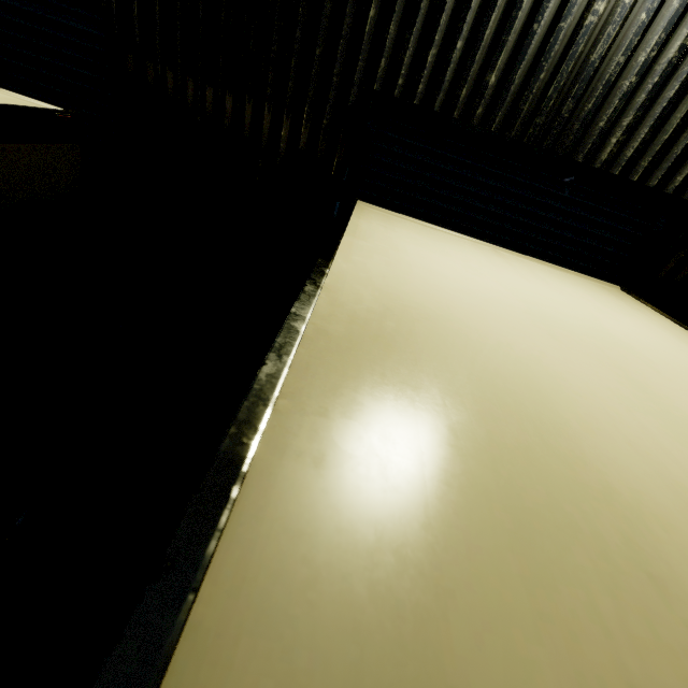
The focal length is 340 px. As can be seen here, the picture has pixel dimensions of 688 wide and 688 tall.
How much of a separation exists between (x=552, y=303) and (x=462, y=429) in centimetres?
163

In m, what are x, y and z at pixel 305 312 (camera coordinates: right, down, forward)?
(-0.11, -0.09, 1.02)

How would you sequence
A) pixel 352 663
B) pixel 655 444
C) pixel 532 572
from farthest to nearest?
pixel 655 444, pixel 532 572, pixel 352 663

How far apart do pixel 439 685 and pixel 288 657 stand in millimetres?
179

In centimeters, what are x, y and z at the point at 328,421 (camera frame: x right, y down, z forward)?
(-3, 16, 70)

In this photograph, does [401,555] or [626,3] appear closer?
[401,555]

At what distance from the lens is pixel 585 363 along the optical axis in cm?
138

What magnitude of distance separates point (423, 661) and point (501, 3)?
3488mm

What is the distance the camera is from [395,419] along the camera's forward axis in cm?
77

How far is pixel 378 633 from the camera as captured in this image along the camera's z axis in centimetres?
42

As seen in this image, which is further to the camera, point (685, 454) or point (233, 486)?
point (685, 454)

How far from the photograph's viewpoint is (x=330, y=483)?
0.58m

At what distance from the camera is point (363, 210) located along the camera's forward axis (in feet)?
9.39

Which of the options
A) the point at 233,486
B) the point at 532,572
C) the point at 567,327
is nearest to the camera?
the point at 233,486

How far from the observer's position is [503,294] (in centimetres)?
192

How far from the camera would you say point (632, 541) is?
26.3 inches

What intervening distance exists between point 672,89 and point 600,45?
2.12 feet

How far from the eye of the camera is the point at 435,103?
272cm

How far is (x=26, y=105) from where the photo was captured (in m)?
2.41

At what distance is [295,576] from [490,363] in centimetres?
91

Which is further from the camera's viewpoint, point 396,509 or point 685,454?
point 685,454

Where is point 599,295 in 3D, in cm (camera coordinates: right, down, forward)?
(201, -39, 271)

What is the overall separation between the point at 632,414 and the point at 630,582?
725mm
